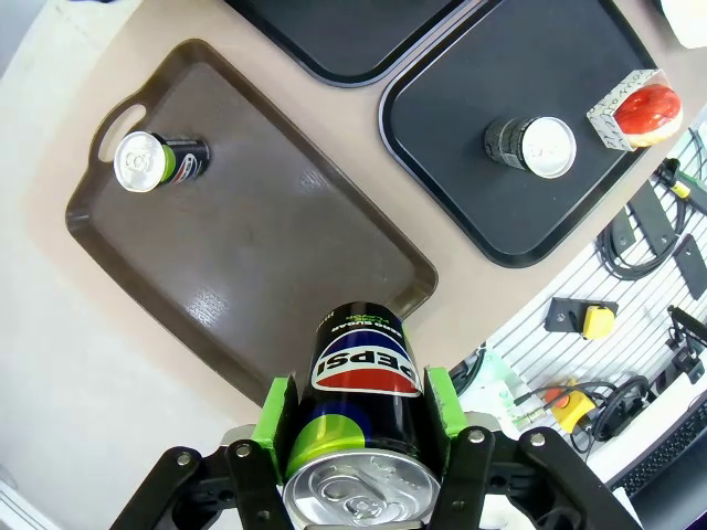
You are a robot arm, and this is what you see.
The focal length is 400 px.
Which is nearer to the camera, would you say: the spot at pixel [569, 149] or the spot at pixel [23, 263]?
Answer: The spot at pixel [569, 149].
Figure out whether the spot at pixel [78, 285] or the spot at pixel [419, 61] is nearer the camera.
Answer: The spot at pixel [419, 61].
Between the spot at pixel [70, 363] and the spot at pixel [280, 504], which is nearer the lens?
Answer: The spot at pixel [280, 504].
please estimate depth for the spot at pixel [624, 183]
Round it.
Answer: Approx. 42 cm.
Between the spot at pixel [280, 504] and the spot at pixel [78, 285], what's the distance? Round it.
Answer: Approx. 52 cm.
